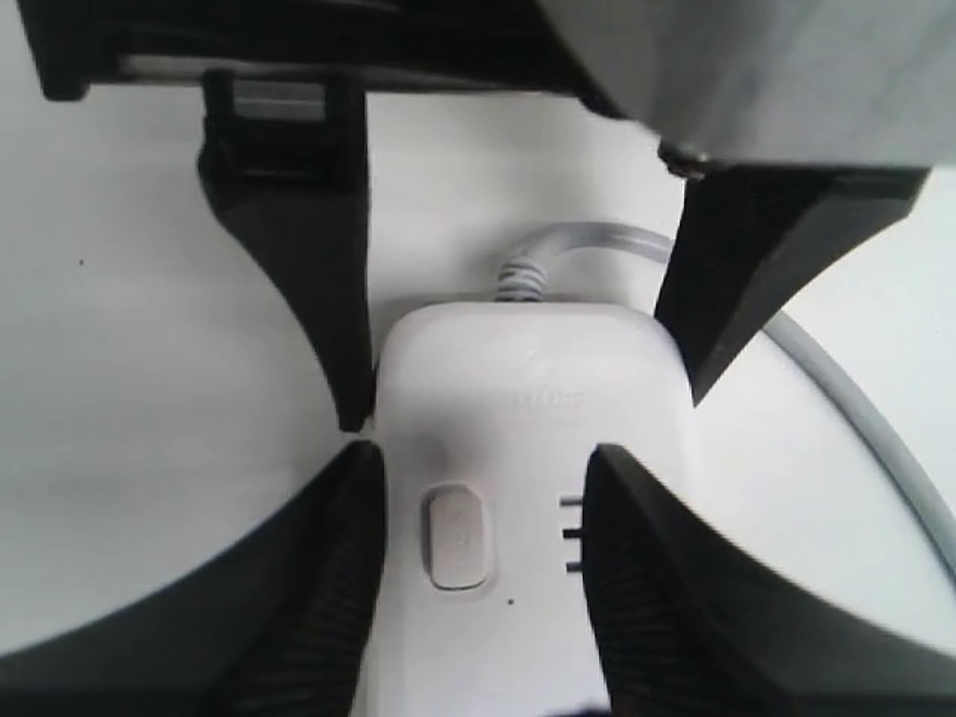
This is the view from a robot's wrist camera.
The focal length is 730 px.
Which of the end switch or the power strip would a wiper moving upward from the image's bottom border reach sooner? the end switch
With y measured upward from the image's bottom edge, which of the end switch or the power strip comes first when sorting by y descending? the power strip
